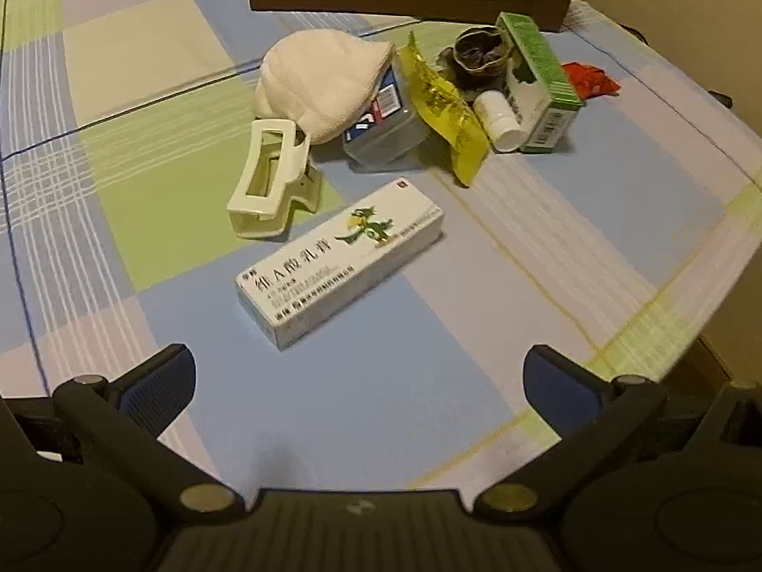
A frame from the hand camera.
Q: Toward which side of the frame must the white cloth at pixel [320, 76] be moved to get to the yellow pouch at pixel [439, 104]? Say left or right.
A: Right.
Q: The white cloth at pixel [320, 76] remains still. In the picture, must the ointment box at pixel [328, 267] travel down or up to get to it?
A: Up.
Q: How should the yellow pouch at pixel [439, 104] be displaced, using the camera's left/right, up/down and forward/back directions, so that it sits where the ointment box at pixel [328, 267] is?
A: Left 2.9 inches; down 4.2 inches; back 2.7 inches.
